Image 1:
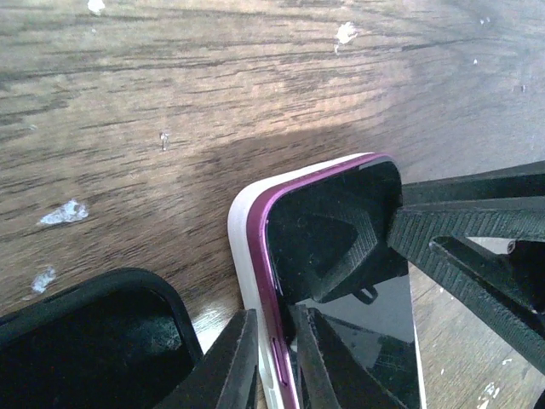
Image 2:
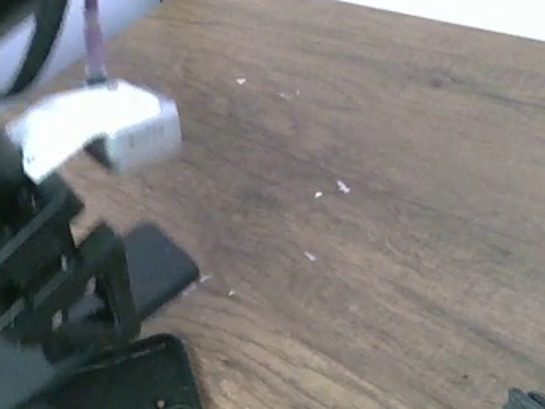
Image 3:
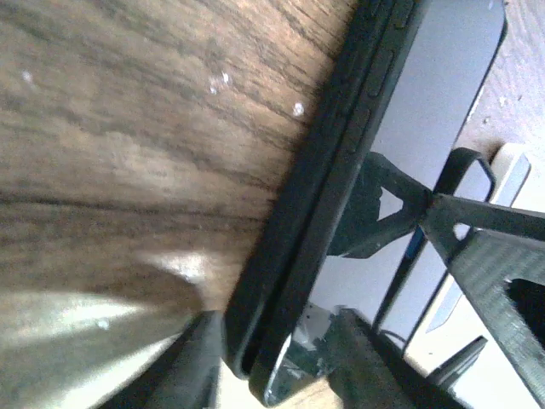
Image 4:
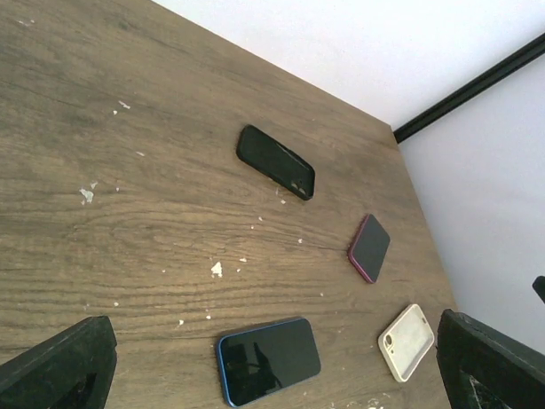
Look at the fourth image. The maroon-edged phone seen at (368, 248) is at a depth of 628 mm.
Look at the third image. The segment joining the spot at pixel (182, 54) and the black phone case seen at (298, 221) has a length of 51 mm.
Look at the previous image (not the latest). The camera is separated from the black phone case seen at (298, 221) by 94 mm.
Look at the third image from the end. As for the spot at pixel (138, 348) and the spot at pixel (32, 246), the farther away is the spot at pixel (138, 348).
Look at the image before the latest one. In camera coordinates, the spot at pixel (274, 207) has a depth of 101 mm.
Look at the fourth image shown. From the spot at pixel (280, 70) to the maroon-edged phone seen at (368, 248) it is 403 mm.
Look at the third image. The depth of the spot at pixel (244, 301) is 101 mm.
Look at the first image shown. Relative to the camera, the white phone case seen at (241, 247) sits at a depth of 99 mm.
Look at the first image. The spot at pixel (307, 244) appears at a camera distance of 99 mm.
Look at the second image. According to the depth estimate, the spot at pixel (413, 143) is 499 mm from the camera.
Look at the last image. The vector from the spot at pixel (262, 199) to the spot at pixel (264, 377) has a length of 243 mm.
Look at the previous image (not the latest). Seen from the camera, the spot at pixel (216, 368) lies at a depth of 85 mm.
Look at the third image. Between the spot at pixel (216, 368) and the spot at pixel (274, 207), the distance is 47 mm.
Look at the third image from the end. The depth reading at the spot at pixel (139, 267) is 355 mm.
